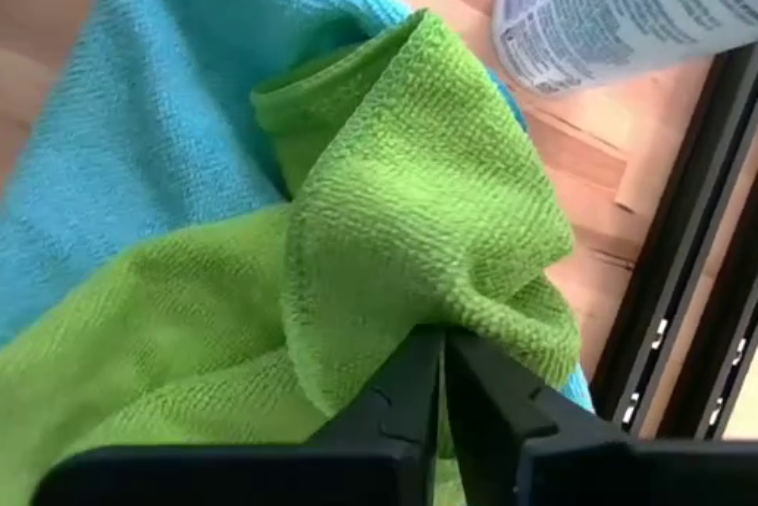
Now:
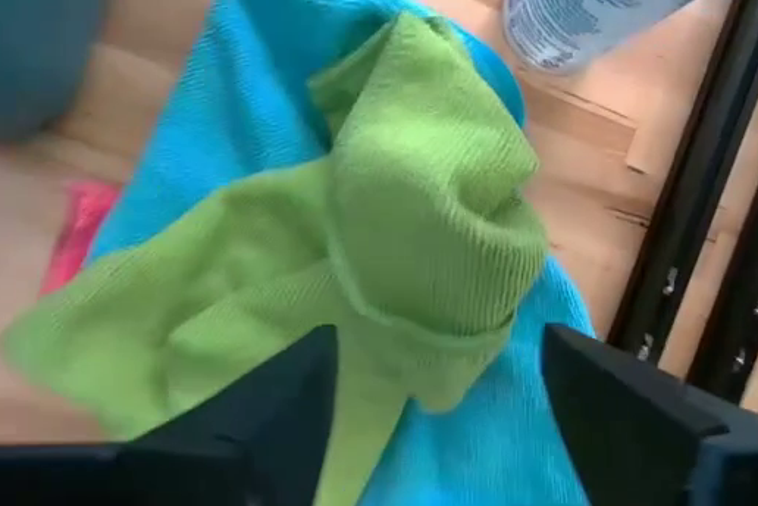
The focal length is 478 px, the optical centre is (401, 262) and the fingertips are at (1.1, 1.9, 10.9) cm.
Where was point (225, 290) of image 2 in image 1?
[138, 390]
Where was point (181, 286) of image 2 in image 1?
[73, 389]
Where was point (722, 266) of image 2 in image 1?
[699, 310]
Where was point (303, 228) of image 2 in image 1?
[250, 304]
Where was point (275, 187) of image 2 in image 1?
[211, 245]
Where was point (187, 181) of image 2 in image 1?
[74, 233]
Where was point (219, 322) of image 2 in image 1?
[132, 434]
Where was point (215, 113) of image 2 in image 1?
[114, 136]
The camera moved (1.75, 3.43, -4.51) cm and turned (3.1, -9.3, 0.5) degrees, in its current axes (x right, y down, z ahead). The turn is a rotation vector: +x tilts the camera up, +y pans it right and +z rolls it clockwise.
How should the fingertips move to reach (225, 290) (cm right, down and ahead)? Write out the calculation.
In image 1: (138, 390)
Lens distortion: small
Without the rotation = (138, 390) rotated by (-3.1, 9.3, -0.5) degrees = (230, 410)
Parallax in y = 410 - 290 = 120 px
Pixels from centre = 410 - 262 = 148 px
Depth = (focal length * move down - pixels from centre * move ahead) / parallax = (478 * 3.43 - 148 * (-4.51)) / 120 = (1639.54 - (-667.48)) / 120 = 2307.02 / 120 = 19.2 cm
Right of the camera = (x - centre x) * depth / focal length = (225 - 401) * 19.2 / 478 = -7.1 cm
Down from the camera = (y - centre y) * depth / focal length = (290 - 262) * 19.2 / 478 = 1.1 cm
Offset = (right, down, depth) - fingertips = (-7.1, 1.1, 19.2) - (1.1, 1.9, 10.9) = (-8.2, -0.8, 8.3) cm
Between the fingers? no
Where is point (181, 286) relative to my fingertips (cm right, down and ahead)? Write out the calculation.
In image 1: (73, 389)
Lens distortion: small
Without the rotation = (73, 389) rotated by (-3.1, 9.3, -0.5) degrees = (174, 407)
Parallax in y = 407 - 286 = 121 px
Pixels from centre = 407 - 262 = 145 px
Depth = (focal length * move down - pixels from centre * move ahead) / parallax = (478 * 3.43 - 145 * (-4.51)) / 121 = (1639.54 - (-653.95)) / 121 = 2293.49 / 121 = 19.0 cm
Right of the camera = (x - centre x) * depth / focal length = (181 - 401) * 19.0 / 478 = -8.7 cm
Down from the camera = (y - centre y) * depth / focal length = (286 - 262) * 19.0 / 478 = 1.0 cm
Offset = (right, down, depth) - fingertips = (-8.7, 1.0, 19.0) - (1.1, 1.9, 10.9) = (-9.8, -0.9, 8.1) cm
Between the fingers? no
